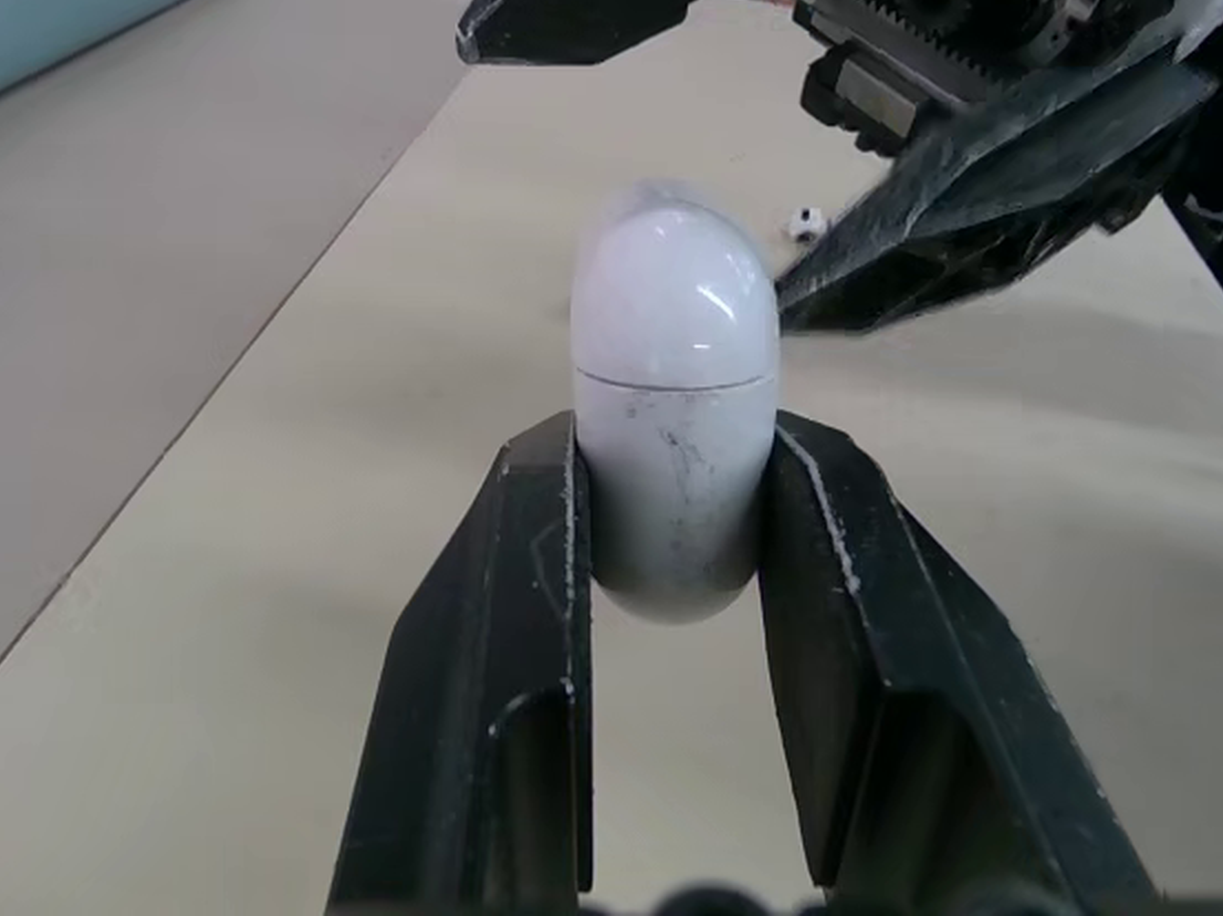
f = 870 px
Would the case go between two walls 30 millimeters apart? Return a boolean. true
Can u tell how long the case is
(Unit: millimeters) approx. 41 millimeters
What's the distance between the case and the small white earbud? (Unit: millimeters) approx. 294 millimeters
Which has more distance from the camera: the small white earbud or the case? the small white earbud
